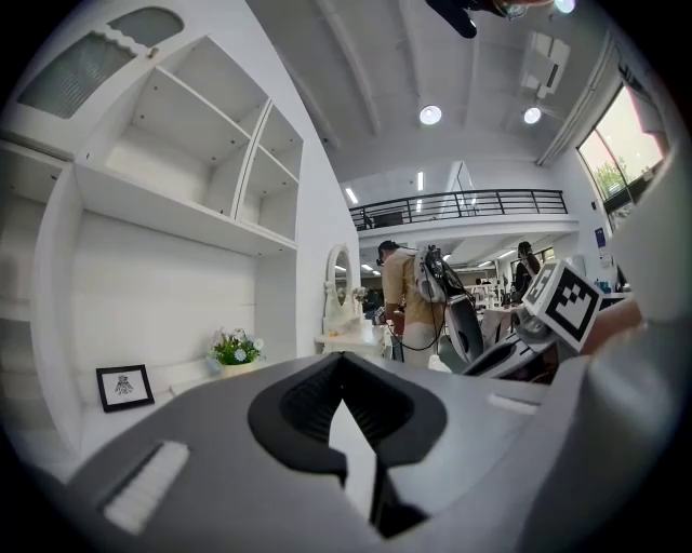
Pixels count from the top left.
If I'm looking through this camera, how far away is the spot at column 370, row 273 in meters? Tell me briefly. Answer: 6.23 metres, roughly.
Who is nearer to the camera, the spot at column 252, row 245 or the spot at column 466, row 143? Answer in a sentence. Answer: Pretty sure it's the spot at column 252, row 245.
Which of the spot at column 469, row 275 and the spot at column 402, row 274 is at the greater distance from the camera? Tell me briefly. Answer: Farther: the spot at column 469, row 275
So how far away from us is the spot at column 242, row 199 in this picture in meters? Tell me briefly. Answer: Around 0.41 metres.
Is the spot at column 368, row 196 less than 2 metres away from where the picture was taken? Yes or no? Answer: no
Next, the distance between the spot at column 252, row 245 and the spot at column 402, row 274. [meters] Tell me briefly. Answer: Around 1.03 metres.
Estimate how far the spot at column 242, row 199 lies from the spot at column 469, row 275 in the physical scene. [meters] Answer in a sentence. Answer: It's about 7.22 metres.
